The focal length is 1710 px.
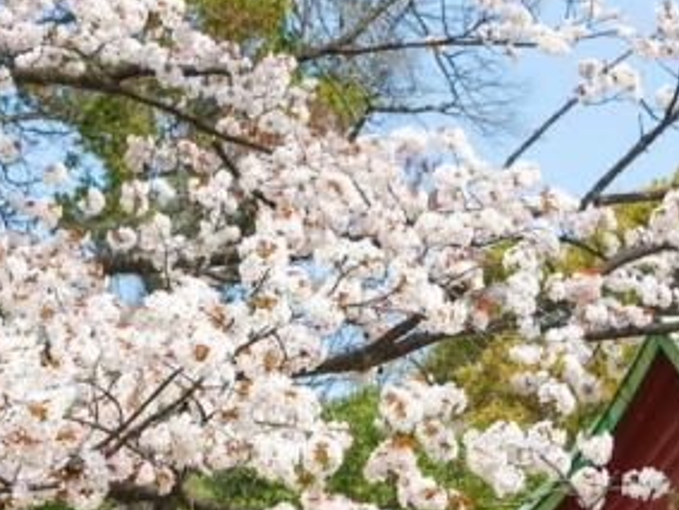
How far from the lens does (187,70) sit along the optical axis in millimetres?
7887

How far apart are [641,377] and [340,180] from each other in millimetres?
1490

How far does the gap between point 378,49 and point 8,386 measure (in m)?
2.50

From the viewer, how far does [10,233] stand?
742 cm

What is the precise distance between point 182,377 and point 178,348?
8.0 inches

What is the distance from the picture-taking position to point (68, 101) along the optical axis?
20.6 meters

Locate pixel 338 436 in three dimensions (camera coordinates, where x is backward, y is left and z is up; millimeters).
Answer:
(-5840, 3, -622)

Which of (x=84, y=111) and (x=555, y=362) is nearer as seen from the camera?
(x=555, y=362)

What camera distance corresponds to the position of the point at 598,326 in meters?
7.09

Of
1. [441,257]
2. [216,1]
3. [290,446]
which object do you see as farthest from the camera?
[216,1]

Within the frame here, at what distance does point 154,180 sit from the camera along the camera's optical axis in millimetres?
8592

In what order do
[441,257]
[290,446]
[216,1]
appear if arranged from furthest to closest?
[216,1] > [441,257] > [290,446]

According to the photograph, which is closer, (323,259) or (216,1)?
(323,259)

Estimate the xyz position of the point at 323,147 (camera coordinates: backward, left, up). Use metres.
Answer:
(-7.81, 0.07, 0.49)

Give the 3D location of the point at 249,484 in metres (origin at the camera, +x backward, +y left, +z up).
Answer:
(-20.63, 1.08, -2.77)

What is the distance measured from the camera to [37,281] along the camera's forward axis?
278 inches

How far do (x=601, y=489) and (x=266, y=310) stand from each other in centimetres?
181

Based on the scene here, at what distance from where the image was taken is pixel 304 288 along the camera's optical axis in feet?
20.0

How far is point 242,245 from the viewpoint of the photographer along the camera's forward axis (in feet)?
20.3

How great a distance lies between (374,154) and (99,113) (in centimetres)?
1312

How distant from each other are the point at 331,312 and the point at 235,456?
61 centimetres

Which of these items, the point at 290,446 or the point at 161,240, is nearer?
the point at 290,446

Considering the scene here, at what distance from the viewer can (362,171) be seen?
7.52 metres
